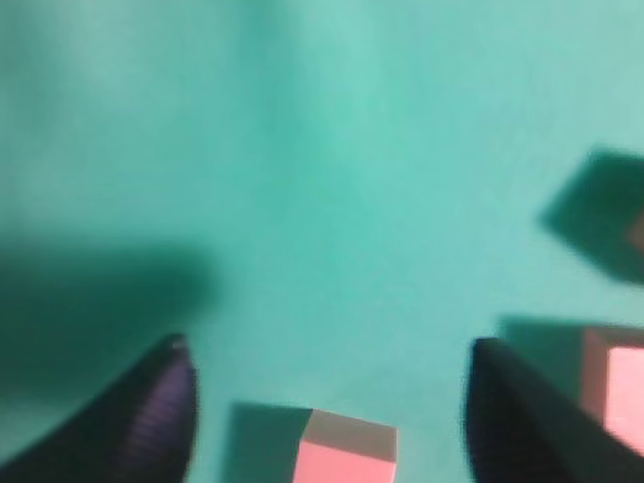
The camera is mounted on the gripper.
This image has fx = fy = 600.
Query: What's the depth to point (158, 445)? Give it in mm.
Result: 98 millimetres
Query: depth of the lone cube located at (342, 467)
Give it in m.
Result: 0.203 metres
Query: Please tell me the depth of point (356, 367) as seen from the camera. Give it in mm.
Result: 220 millimetres
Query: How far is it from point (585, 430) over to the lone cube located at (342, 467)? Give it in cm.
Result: 13.0 centimetres
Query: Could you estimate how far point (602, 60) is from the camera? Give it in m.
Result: 0.198 metres
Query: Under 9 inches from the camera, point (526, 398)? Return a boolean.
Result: True
